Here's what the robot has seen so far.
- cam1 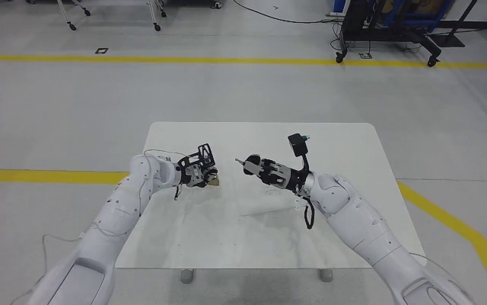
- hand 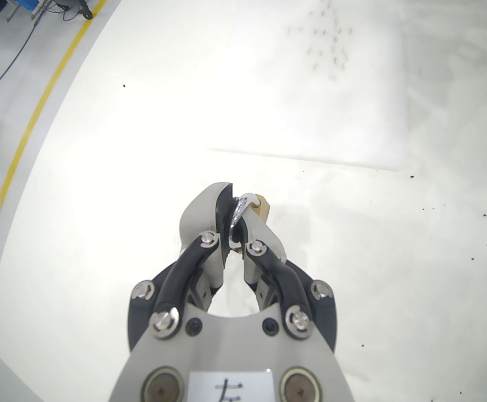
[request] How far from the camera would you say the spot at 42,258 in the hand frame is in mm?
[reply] 208
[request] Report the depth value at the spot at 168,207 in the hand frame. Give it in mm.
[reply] 194
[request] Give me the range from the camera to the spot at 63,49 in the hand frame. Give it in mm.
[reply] 1345
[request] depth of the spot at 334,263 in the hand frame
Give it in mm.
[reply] 166
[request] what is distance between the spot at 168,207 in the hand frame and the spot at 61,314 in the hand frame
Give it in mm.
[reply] 184
